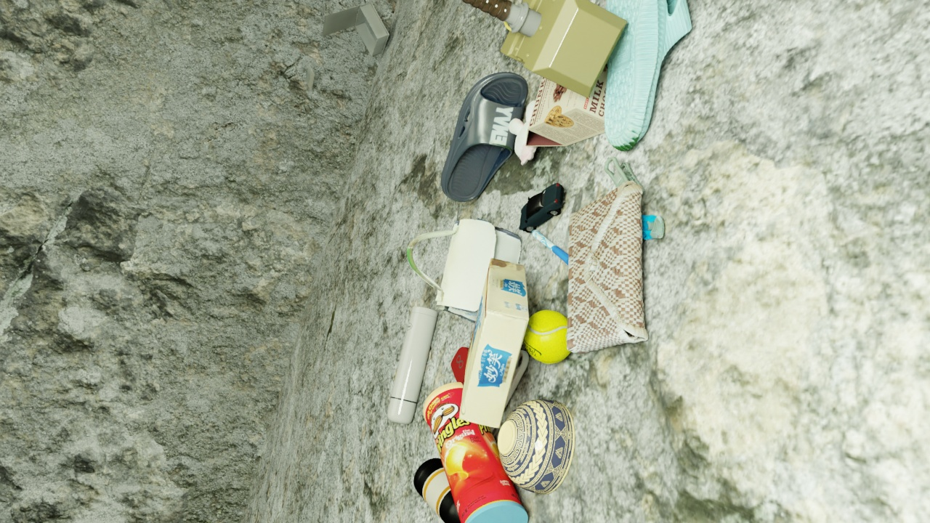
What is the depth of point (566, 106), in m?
0.946
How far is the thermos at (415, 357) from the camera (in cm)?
128.9
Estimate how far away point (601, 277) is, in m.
0.749
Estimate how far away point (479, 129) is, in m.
1.173
